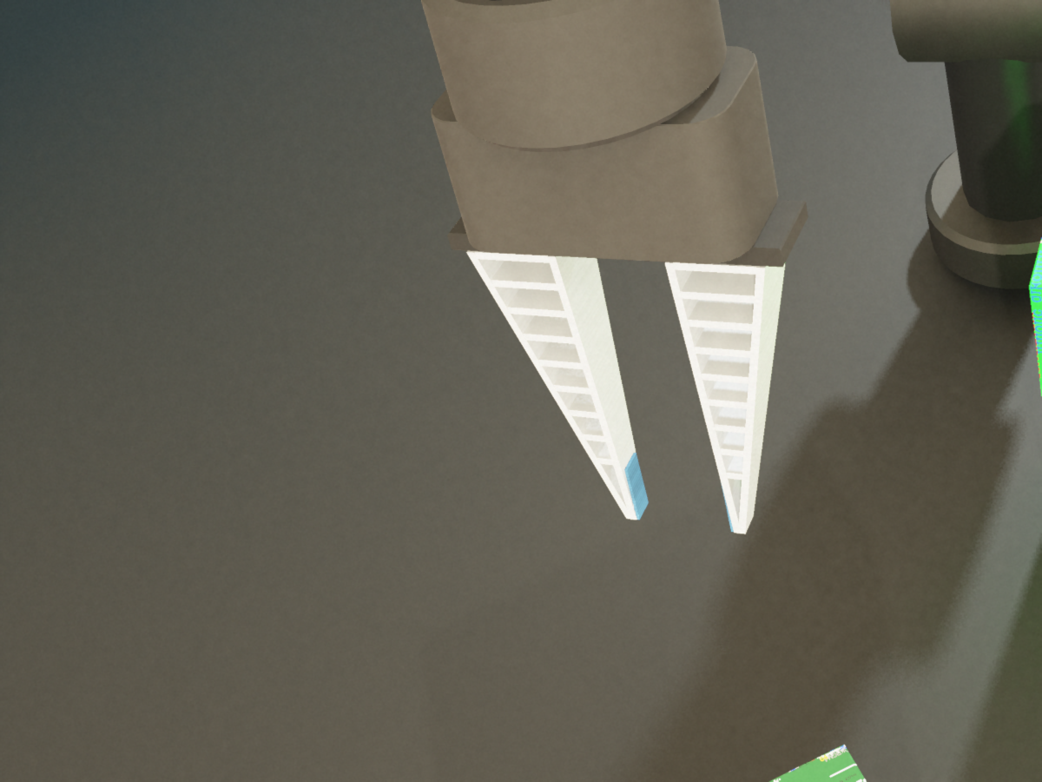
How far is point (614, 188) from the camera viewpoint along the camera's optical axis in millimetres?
425

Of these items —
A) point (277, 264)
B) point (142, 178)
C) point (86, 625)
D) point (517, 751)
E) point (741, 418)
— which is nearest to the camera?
point (741, 418)

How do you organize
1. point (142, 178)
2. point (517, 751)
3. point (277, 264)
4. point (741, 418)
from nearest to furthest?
point (741, 418) → point (517, 751) → point (277, 264) → point (142, 178)

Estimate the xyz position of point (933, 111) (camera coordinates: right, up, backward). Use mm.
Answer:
(263, 178, -1045)

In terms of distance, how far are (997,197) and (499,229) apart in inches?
20.91

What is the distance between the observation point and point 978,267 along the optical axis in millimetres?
921

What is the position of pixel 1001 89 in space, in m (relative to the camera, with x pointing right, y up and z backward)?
(0.248, 0.155, -0.847)

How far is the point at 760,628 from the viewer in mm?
828

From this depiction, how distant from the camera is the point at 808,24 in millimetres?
1144

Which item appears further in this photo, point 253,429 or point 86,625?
point 253,429

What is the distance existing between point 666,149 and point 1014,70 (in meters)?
0.488

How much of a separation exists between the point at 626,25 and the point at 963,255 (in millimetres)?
582

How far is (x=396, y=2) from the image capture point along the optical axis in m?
1.326

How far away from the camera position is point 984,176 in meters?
0.898

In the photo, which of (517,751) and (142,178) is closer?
(517,751)

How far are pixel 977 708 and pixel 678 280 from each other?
1.311ft

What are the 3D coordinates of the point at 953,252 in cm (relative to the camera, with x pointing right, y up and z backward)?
(24.5, 7.9, -92.9)

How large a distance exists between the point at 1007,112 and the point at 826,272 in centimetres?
16.1

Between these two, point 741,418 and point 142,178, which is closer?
point 741,418

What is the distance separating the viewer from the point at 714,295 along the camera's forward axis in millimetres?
447

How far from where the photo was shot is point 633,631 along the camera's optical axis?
33.49 inches

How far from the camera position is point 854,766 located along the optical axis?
59.0cm

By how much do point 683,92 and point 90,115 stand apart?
1.040 meters
